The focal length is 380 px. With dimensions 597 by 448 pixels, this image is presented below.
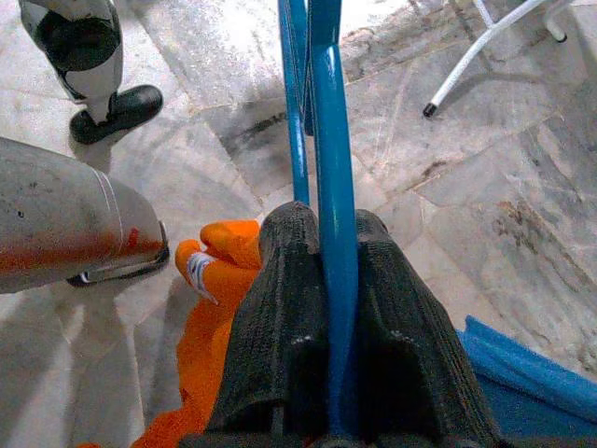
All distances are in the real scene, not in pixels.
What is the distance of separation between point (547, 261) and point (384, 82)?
2.185ft

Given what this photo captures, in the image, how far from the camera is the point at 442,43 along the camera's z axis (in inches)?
40.23

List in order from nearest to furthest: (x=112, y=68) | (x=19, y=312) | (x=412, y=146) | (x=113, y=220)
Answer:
(x=113, y=220) < (x=112, y=68) < (x=19, y=312) < (x=412, y=146)

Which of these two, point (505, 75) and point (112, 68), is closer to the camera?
point (112, 68)

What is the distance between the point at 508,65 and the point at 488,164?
308mm

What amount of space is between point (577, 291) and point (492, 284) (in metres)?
0.296

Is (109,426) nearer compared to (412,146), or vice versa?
(109,426)

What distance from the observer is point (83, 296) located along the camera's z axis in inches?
28.43

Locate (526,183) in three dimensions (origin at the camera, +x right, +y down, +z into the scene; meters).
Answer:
(0.635, -0.101, 1.055)

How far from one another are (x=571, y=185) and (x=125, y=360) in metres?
1.243

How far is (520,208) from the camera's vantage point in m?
1.040

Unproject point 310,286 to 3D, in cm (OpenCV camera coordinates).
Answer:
(0.2, 1.1, 6.3)

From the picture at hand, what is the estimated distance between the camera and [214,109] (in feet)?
2.686

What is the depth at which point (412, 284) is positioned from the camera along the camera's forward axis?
6.4 cm

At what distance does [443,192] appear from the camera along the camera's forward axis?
0.972m

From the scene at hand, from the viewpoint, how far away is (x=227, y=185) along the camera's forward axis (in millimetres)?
810

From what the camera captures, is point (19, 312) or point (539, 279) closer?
point (19, 312)

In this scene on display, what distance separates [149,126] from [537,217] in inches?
40.38

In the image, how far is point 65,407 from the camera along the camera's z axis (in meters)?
0.697

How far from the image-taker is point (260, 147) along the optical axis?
0.840 meters

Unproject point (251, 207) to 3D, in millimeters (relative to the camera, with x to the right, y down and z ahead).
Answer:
(-101, -26, 820)

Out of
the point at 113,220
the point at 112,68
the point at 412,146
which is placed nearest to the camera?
the point at 113,220

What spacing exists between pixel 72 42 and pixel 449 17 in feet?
3.189
